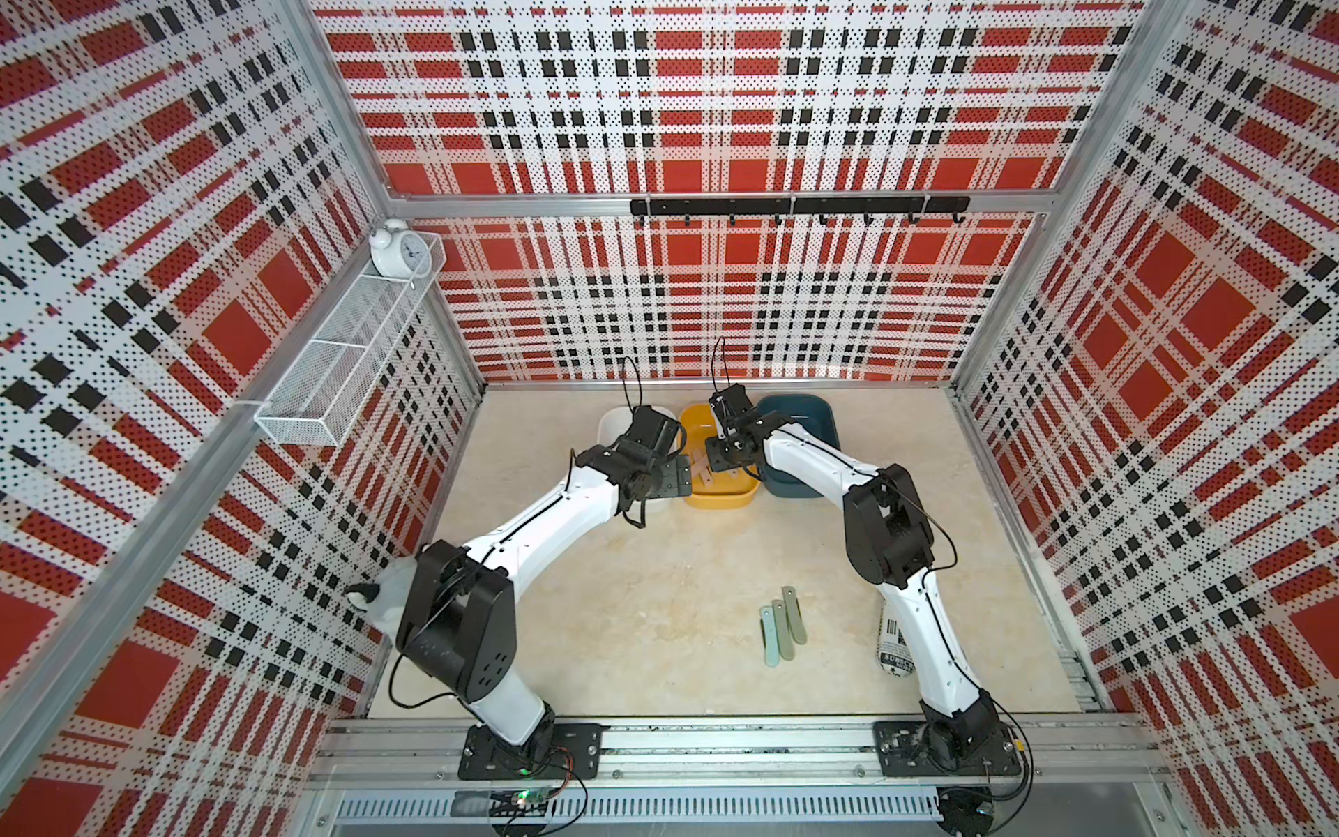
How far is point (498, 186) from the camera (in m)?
0.907
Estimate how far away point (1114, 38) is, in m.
0.752
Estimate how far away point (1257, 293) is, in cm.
61.6
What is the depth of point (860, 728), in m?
0.780
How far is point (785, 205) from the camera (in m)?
0.909
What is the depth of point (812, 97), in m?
0.803
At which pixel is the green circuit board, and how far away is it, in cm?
(533, 801), 70.1 cm
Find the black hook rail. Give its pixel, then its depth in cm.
(777, 206), 90.6 cm
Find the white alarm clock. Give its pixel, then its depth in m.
(397, 252), 0.810 m
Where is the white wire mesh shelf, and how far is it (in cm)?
(324, 383), 71.8 cm
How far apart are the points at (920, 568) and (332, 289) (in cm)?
92.7
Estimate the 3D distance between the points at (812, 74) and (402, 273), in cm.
71.3
